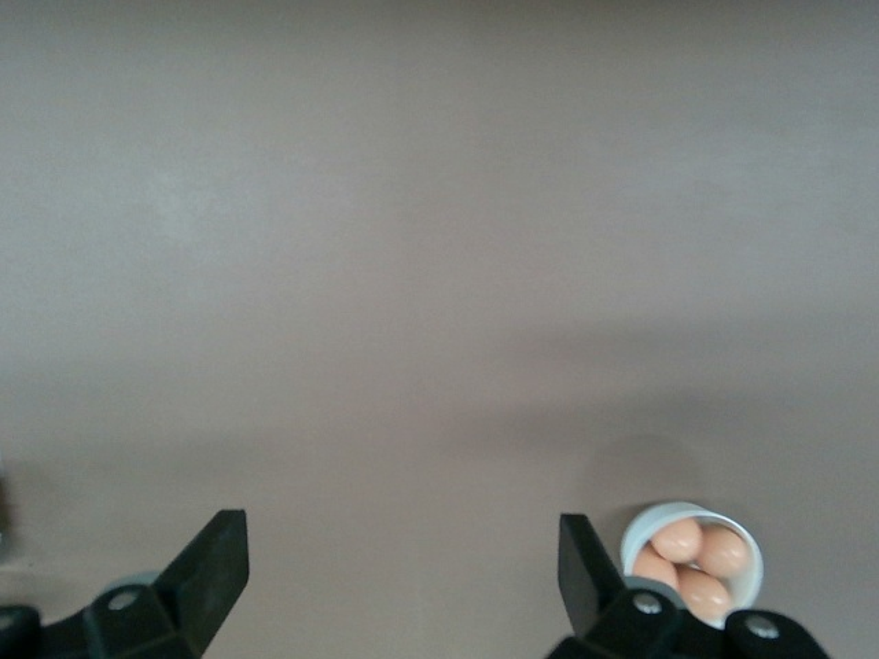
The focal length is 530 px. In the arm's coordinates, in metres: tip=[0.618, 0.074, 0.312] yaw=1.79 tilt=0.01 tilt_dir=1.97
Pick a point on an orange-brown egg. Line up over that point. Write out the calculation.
Orange-brown egg: at (651, 566)
Spot straight below the gripper: (425, 358)
Offset right in the picture ≈ 0.196 m
Offset up in the picture ≈ -0.180 m
Picture right, in the arm's axes = (cos(yaw), sin(yaw)) = (cos(1.79), sin(1.79)) = (-0.217, 0.976)
Picture up, in the arm's axes = (-sin(yaw), cos(yaw)) = (-0.976, -0.217)
Move = offset right × picture right + offset up × picture up = 0.196 × (-0.217, 0.976) + (-0.180) × (-0.976, -0.217) = (0.133, 0.230) m
Goal = tip + move = (0.618, 0.074) + (0.133, 0.230) = (0.751, 0.304) m
Distance to move = √(0.133² + 0.230²) = 0.266 m
Lined up before moving (within 0.02 m)? 0.266 ≥ 0.02, so no
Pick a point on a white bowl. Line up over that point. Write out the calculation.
White bowl: at (746, 584)
Spot straight below the gripper: (425, 358)
Offset right in the picture ≈ 0.281 m
Offset up in the picture ≈ -0.199 m
Picture right, in the arm's axes = (cos(yaw), sin(yaw)) = (cos(1.79), sin(1.79)) = (-0.217, 0.976)
Picture up, in the arm's axes = (-sin(yaw), cos(yaw)) = (-0.976, -0.217)
Move = offset right × picture right + offset up × picture up = 0.281 × (-0.217, 0.976) + (-0.199) × (-0.976, -0.217) = (0.133, 0.317) m
Goal = tip + move = (0.618, 0.074) + (0.133, 0.317) = (0.751, 0.391) m
Distance to move = √(0.133² + 0.317²) = 0.344 m
Lined up before moving (within 0.02 m)? 0.344 ≥ 0.02, so no
